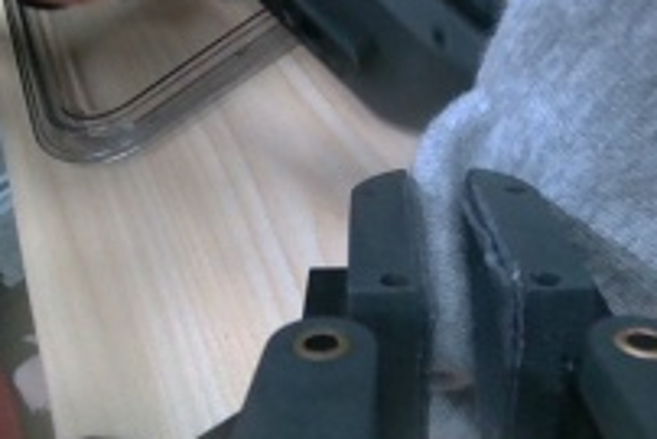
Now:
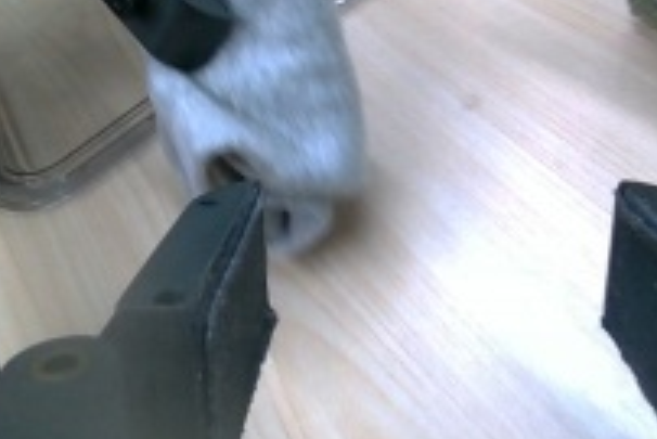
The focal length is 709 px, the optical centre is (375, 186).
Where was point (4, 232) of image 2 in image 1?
[57, 186]
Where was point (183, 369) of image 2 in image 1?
moved
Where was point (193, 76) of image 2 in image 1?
moved
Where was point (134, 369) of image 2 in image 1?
on the gripper
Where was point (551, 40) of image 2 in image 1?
out of view
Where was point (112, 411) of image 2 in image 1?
on the gripper
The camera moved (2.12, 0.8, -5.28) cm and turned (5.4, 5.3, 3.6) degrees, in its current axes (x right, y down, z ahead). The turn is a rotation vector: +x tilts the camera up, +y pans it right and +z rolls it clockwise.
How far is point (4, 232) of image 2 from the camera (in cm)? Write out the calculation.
Same point in image 1: (57, 186)
Lens distortion: small
Without the rotation = (57, 186) rotated by (-5.4, -5.3, -3.6) degrees = (-25, 278)
Disparity in y = 278 - 232 = 46 px
Pixels from centre = 278 - 186 = 92 px
Depth = (focal length * move down - pixels from centre * move ahead) / disparity = (709 * 0.8 - 92 * (-5.28)) / 46 = (567.2 - (-485.76)) / 46 = 1052.96 / 46 = 22.9 cm
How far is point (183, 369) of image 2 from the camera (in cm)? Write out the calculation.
Same point in image 1: it moved, so can't triangulate
Depth ~ 6.9 cm
